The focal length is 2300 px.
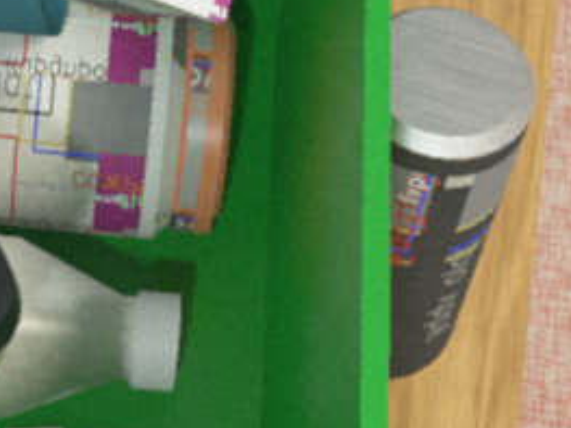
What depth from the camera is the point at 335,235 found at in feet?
1.852

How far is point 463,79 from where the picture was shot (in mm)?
647

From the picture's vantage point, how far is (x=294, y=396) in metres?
0.629

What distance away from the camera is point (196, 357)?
73.8cm

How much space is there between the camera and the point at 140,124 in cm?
70.2
